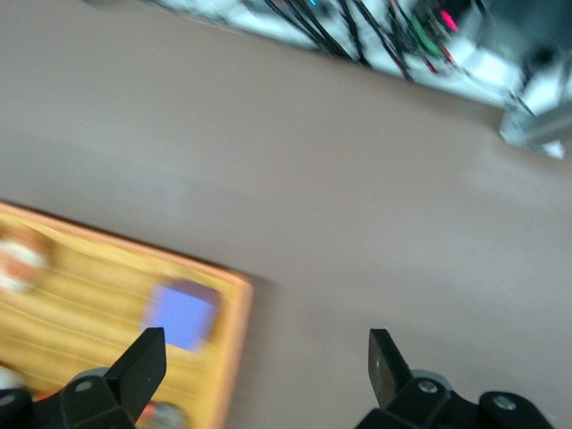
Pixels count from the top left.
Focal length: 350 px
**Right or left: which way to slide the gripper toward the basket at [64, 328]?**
I'd say left.

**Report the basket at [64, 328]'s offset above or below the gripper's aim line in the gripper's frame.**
The gripper should go 10.7 cm down.

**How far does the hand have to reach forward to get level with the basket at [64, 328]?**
Close to 27.8 cm.

